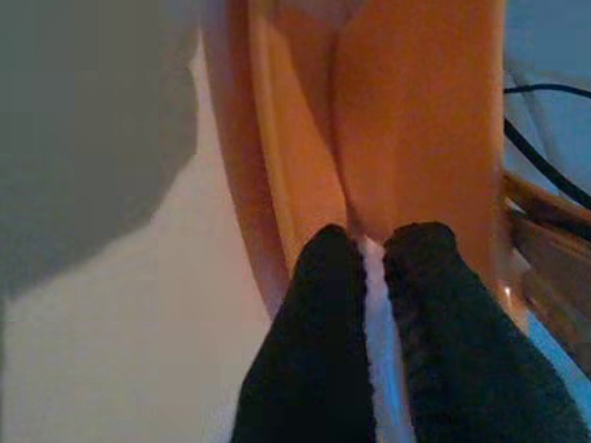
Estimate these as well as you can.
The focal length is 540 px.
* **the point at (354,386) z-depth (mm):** 62
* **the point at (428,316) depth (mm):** 71
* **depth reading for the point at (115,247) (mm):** 92
